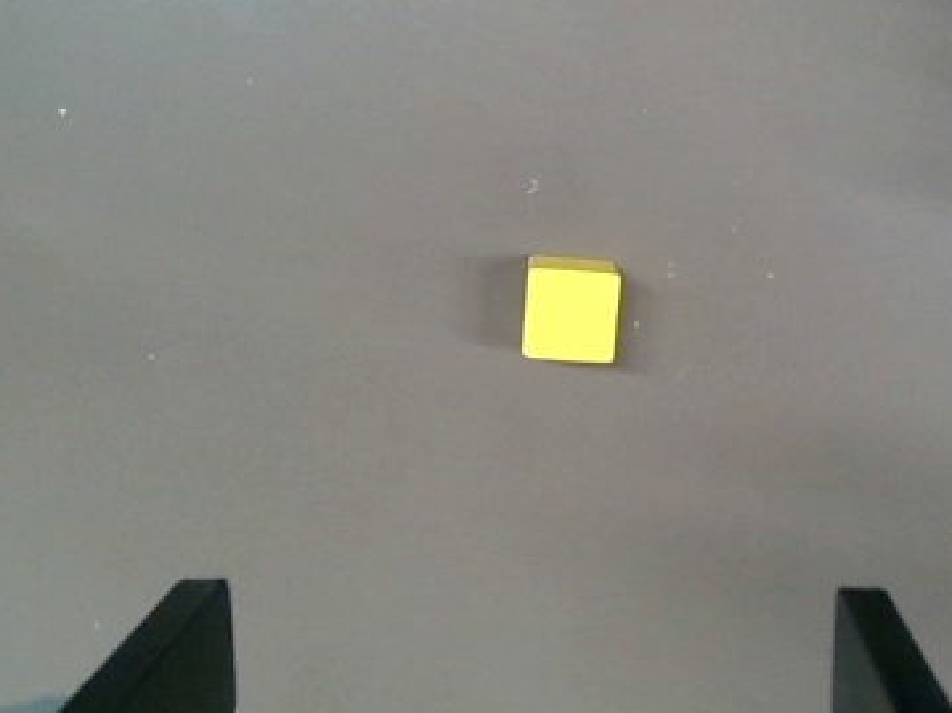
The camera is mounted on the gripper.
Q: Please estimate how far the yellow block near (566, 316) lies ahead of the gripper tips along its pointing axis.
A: Around 38.6 centimetres forward.
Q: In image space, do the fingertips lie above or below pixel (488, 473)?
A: The fingertips appear below pixel (488, 473) in the frame.
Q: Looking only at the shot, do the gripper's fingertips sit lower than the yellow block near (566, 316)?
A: Yes.
